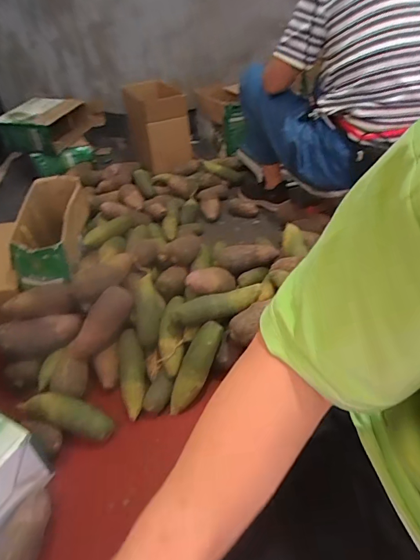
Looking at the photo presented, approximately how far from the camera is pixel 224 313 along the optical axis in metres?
0.811

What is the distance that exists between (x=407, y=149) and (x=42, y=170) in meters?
1.863

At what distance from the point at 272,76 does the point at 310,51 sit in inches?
6.37

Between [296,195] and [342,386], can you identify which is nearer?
[342,386]

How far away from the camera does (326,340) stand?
0.230 metres

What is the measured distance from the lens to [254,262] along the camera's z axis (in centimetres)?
99.4

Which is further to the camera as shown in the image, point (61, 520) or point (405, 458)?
point (61, 520)

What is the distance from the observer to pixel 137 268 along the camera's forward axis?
951 millimetres

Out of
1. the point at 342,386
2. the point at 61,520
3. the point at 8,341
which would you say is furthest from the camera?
the point at 8,341

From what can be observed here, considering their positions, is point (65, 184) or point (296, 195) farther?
point (296, 195)

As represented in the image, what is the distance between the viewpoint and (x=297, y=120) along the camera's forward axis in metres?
1.049

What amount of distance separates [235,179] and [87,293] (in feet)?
3.308

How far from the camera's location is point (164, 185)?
1518 millimetres

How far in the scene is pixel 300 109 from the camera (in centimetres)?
105.0

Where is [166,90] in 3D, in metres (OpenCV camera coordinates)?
(-0.169, -0.742, 1.438)

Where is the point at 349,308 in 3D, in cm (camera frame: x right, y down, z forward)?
(8.0, 1.6, 21.2)

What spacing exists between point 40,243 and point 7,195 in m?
0.573

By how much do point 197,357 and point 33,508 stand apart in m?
0.378

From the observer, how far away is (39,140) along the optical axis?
5.536 feet

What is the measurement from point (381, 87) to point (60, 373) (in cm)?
101.9

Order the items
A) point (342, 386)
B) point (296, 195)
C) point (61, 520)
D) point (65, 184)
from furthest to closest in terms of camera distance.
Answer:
point (296, 195), point (65, 184), point (61, 520), point (342, 386)

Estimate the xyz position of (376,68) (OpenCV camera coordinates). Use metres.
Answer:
(0.401, -0.511, 0.885)

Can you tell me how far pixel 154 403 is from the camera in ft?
2.528
